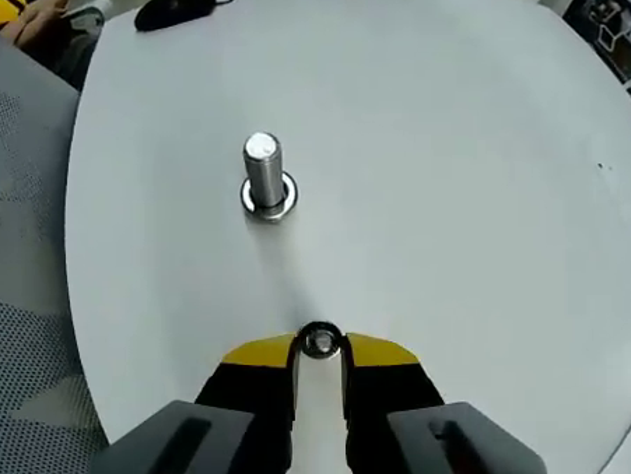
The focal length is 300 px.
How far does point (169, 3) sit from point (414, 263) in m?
0.398

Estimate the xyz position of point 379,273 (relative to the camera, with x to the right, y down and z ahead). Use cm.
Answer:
(4.2, 2.4, 18.8)

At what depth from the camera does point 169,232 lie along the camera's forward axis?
0.186 metres

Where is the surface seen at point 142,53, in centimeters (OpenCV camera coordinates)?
(-20.2, -20.8, 25.1)

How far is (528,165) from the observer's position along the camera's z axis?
9.19 inches

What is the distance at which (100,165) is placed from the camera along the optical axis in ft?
0.652

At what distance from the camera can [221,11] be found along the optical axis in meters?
0.284

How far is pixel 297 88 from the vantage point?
0.780 feet

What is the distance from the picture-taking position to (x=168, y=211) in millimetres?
191

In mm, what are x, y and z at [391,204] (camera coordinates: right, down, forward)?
(54, -22, 205)

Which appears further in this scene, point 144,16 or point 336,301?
point 144,16

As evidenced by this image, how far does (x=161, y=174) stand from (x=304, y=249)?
0.123m

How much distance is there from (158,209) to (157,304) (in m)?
0.068

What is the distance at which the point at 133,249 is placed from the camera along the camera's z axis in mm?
179

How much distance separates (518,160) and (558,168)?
2.78 inches

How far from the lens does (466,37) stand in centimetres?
30.6

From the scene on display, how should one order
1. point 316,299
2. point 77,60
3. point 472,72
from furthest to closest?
1. point 77,60
2. point 472,72
3. point 316,299

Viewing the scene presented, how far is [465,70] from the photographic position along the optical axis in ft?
0.899

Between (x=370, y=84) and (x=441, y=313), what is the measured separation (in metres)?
0.207

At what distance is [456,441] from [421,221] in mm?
170

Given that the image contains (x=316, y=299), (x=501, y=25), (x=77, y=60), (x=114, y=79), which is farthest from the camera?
(x=77, y=60)

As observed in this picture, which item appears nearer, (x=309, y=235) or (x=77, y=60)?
(x=309, y=235)

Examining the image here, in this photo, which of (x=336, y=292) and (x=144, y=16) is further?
(x=144, y=16)
